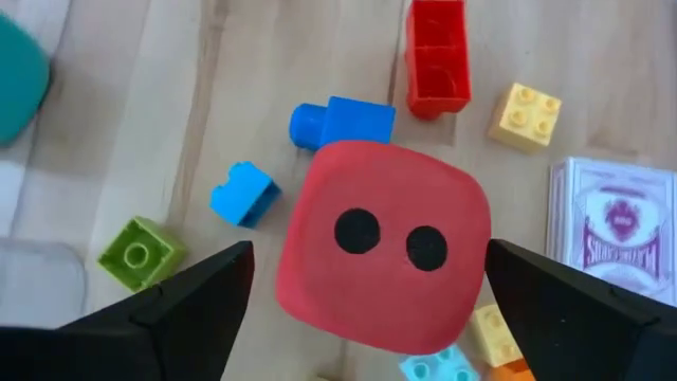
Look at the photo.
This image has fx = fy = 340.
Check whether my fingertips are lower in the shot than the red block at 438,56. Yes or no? Yes.
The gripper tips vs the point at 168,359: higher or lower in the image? Higher.
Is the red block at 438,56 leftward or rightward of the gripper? Right.
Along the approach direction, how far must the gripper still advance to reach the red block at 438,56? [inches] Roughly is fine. About 4 in.
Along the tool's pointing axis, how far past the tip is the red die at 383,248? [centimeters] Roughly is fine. About 2 cm.
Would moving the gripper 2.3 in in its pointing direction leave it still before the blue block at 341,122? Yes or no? Yes.
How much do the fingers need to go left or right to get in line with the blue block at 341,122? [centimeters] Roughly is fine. 1 cm left.
